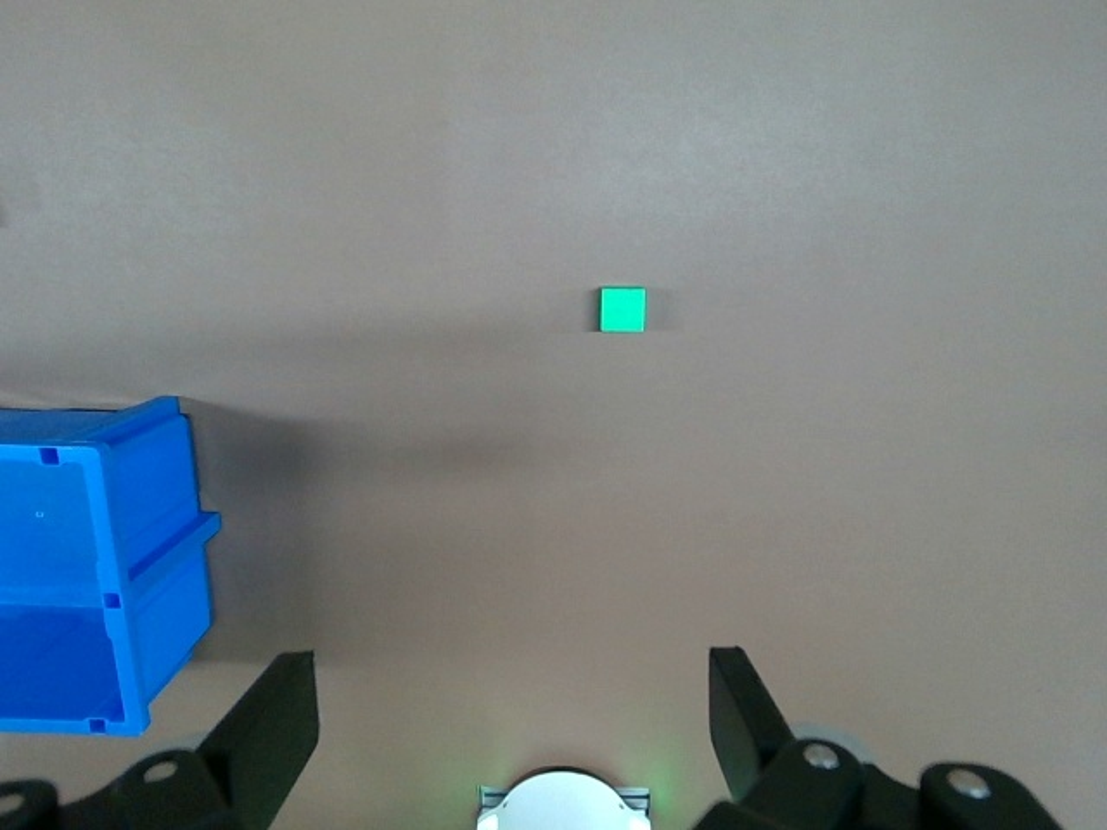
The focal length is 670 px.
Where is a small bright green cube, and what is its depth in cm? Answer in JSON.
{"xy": [620, 301], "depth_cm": 56.3}
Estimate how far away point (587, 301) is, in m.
0.581
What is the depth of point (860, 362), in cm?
58.6
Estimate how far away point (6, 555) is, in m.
0.661
